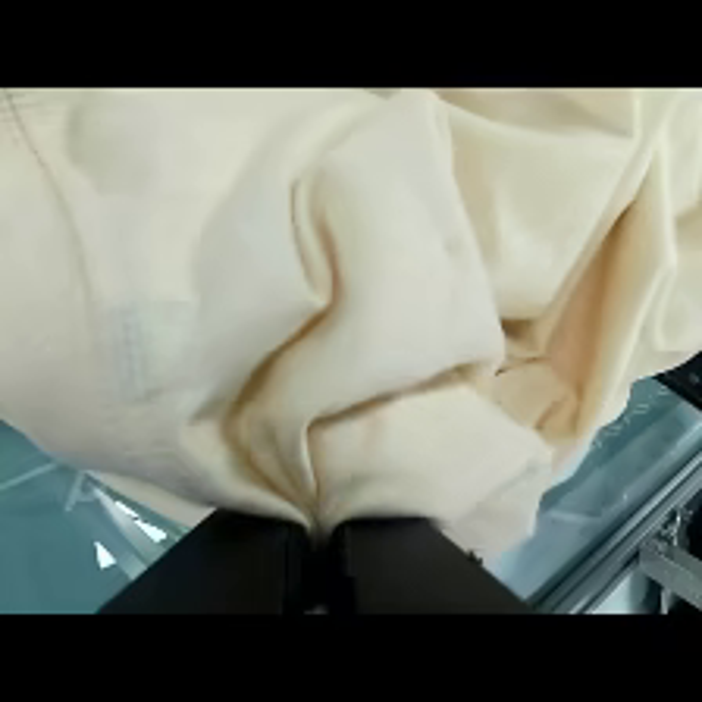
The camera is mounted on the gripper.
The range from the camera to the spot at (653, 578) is 51.9 centimeters.
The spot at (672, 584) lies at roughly 51.9 centimeters from the camera.
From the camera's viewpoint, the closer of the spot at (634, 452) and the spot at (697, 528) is the spot at (634, 452).
